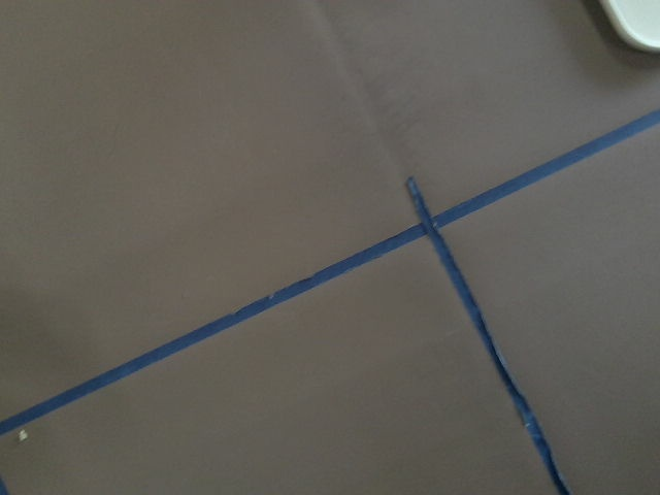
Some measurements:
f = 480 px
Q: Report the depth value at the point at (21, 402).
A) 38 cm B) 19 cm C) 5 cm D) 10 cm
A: A
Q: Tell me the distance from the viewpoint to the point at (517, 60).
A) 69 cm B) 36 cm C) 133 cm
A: B
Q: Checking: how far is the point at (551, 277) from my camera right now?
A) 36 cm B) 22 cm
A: A
